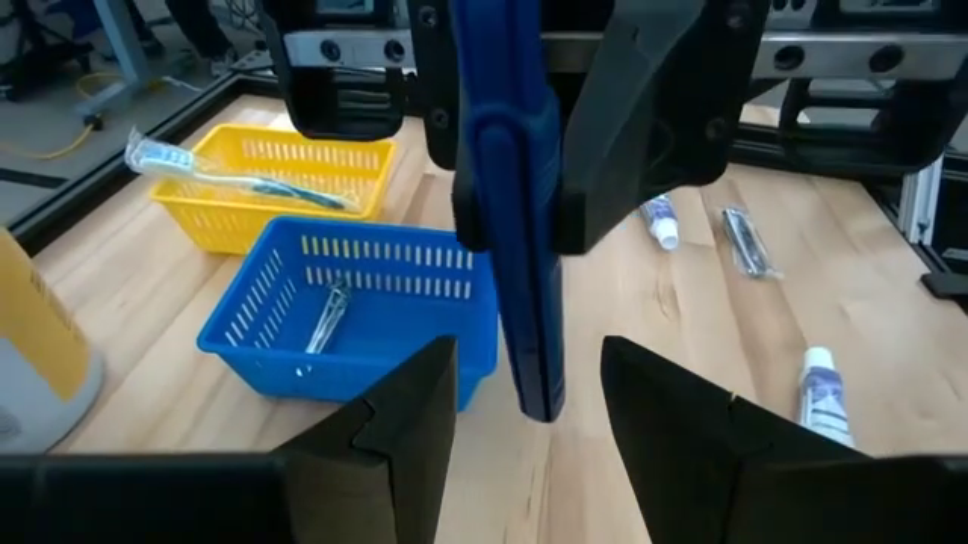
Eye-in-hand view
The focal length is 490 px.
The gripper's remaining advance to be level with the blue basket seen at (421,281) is 22.6 centimeters.
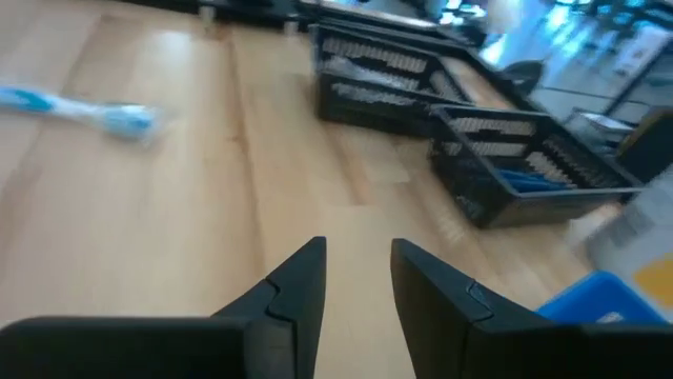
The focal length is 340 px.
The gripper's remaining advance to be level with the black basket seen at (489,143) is 23.8 centimeters.
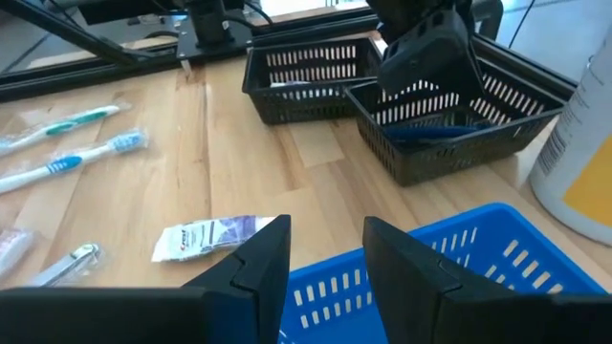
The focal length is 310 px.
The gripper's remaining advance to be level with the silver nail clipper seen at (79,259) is 10.6 centimeters.
